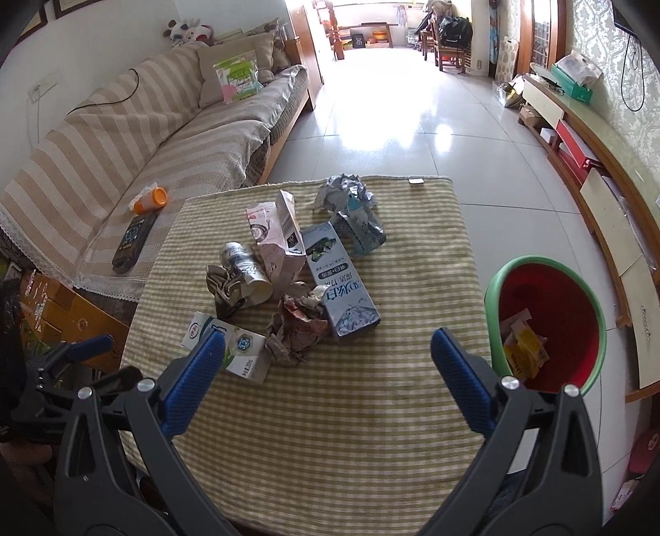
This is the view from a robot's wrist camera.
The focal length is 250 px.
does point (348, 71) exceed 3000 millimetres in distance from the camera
No.
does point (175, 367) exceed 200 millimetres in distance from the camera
No.
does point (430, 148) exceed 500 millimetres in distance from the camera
Yes.
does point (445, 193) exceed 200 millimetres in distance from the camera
Yes.
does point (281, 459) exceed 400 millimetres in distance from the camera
No.
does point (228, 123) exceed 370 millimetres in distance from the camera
Yes.
